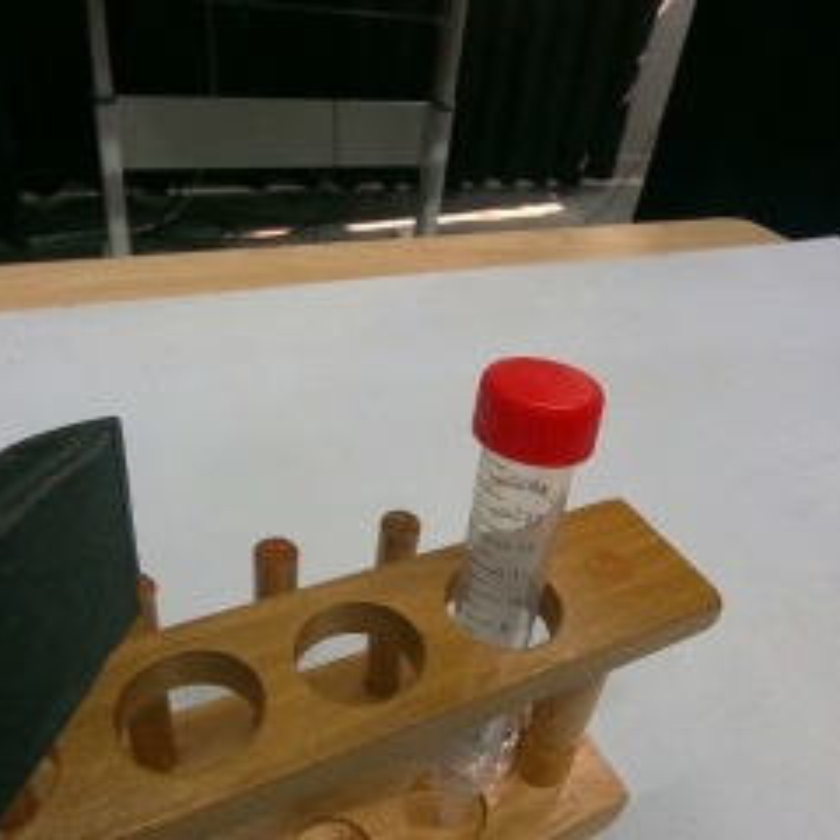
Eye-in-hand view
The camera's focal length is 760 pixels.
From where the picture was taken, the red cap is about 12.0 centimeters away.
The red cap has a width of 2.0 centimeters.
